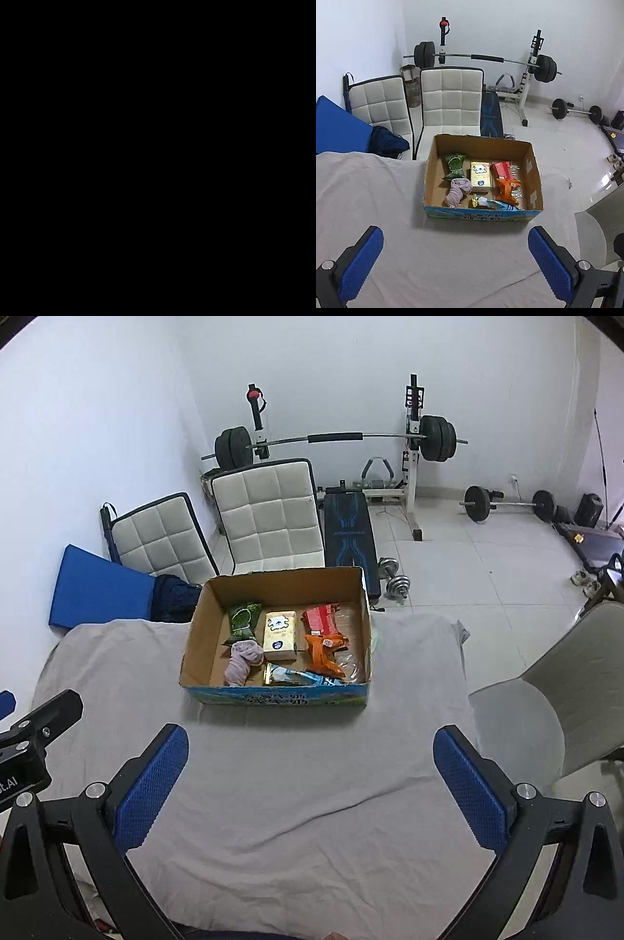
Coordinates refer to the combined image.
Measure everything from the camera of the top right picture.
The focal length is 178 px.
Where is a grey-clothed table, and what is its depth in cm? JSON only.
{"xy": [352, 210], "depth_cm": 50.3}
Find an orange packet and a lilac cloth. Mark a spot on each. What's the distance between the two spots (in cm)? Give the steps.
Orange packet: pixel (507, 188), depth ≈ 51.4 cm
Lilac cloth: pixel (458, 191), depth ≈ 51.4 cm
Difference in the image plane ≈ 14.7 cm
Depth difference = 51.4 - 51.4 = 0.0 cm
Distance = √(difference in the image plane² + depth difference²) = √(14.7² + 0.0²) = 14.7 cm
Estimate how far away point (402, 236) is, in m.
0.475
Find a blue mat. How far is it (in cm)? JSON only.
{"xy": [335, 129], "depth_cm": 73.6}
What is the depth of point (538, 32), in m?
1.206
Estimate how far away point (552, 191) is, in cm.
58.3
